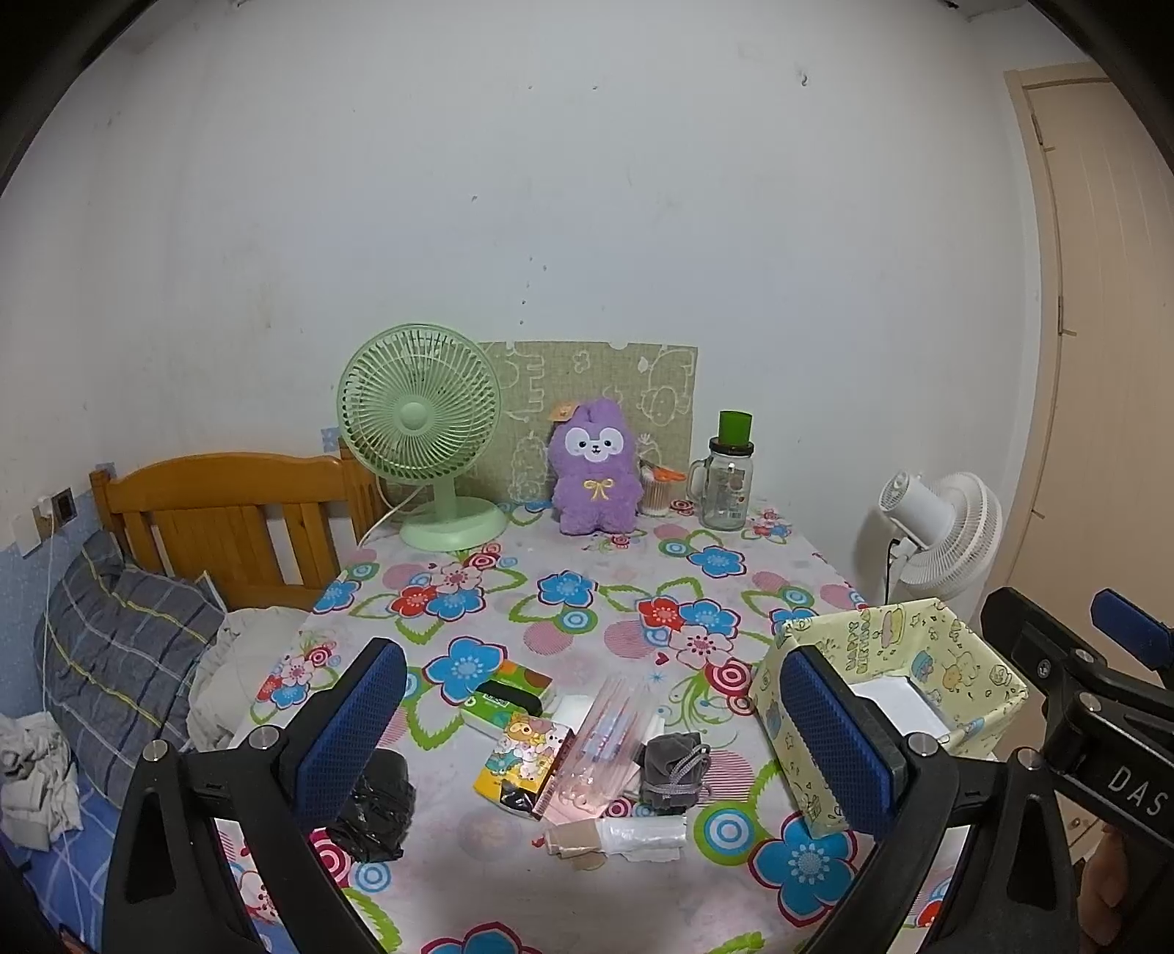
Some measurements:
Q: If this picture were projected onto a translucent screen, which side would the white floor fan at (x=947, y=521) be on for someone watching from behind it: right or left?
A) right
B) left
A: B
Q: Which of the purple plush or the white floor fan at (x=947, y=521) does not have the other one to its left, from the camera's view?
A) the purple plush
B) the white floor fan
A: A
